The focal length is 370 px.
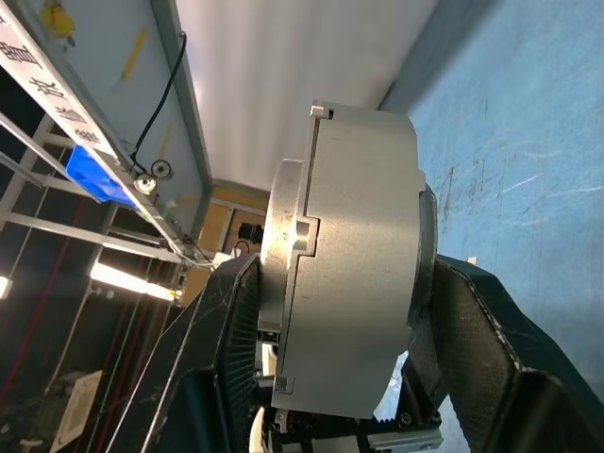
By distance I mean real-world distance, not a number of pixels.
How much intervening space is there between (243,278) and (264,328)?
0.024m

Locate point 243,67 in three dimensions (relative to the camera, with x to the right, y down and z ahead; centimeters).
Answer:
(-12.4, -37.3, 86.9)

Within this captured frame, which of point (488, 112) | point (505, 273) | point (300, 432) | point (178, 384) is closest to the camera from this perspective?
point (178, 384)

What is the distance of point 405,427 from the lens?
0.498ft

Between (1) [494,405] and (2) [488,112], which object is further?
(2) [488,112]

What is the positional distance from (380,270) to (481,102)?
0.336 meters

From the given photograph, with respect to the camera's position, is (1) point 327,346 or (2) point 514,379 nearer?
(2) point 514,379

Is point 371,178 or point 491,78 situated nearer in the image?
point 371,178

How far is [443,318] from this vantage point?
0.284ft

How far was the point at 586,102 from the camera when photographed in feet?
0.712

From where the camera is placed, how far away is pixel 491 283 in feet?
0.254

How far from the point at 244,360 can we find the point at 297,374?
2.1cm

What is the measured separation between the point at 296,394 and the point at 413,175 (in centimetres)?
6.4

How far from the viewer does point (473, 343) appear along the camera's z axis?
0.072 meters

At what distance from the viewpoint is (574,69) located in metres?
0.235

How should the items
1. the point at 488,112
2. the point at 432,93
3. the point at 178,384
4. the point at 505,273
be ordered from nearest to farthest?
the point at 178,384, the point at 505,273, the point at 488,112, the point at 432,93

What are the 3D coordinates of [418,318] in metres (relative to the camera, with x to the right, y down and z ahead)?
(0.031, 0.023, 0.095)

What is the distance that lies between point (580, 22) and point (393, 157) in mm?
250

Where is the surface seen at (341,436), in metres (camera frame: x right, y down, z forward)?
(0.017, 0.081, 0.144)

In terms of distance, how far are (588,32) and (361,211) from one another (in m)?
0.254

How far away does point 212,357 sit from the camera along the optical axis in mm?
63

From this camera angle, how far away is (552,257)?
20.8cm

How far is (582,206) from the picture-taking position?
198 millimetres
